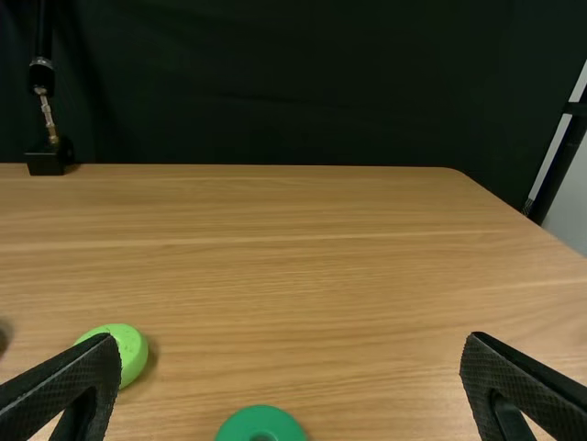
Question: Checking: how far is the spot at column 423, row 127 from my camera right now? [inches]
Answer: 28.6

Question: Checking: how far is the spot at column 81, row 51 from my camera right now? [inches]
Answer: 23.2

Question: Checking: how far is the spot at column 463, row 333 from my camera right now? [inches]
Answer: 12.6

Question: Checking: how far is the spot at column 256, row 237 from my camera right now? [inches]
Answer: 16.8

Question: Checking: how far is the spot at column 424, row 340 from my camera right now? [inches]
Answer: 12.1

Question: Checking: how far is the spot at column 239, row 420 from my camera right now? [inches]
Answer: 8.5

